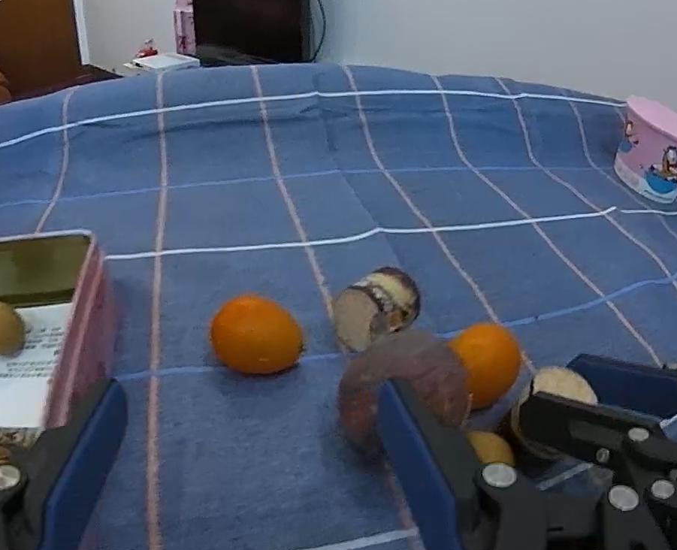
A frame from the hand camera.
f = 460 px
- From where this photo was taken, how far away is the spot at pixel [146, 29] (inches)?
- Estimated at 100.1 inches.
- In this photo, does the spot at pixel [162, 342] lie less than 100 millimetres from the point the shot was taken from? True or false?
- false
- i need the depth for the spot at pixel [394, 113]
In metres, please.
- Roughly 0.409 metres.
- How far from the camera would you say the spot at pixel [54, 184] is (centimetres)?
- The spot at pixel [54, 184] sits about 32.1 centimetres away.
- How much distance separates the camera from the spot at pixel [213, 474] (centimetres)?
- Around 15.9 centimetres.
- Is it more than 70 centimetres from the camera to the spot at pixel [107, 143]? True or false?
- false
